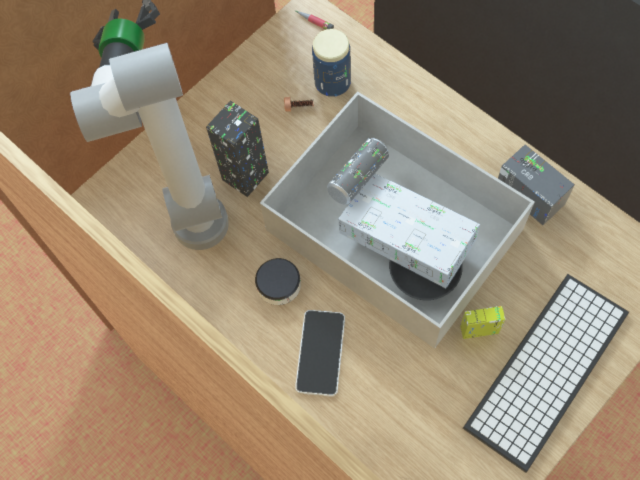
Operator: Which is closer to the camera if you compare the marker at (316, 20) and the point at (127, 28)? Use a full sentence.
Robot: Between the marker at (316, 20) and the point at (127, 28), the one closer to the camera is the point at (127, 28).
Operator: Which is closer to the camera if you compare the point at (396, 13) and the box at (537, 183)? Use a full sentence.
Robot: Between the point at (396, 13) and the box at (537, 183), the one closer to the camera is the box at (537, 183).
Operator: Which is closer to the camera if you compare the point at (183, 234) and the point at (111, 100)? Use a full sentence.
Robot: Between the point at (183, 234) and the point at (111, 100), the one closer to the camera is the point at (111, 100).
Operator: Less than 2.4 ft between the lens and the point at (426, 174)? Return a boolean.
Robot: false
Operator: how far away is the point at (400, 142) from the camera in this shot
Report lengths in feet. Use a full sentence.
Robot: The point at (400, 142) has a depth from the camera of 5.7 ft.
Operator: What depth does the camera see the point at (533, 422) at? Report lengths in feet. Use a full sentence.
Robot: In this image, the depth of the point at (533, 422) is roughly 5.0 ft.
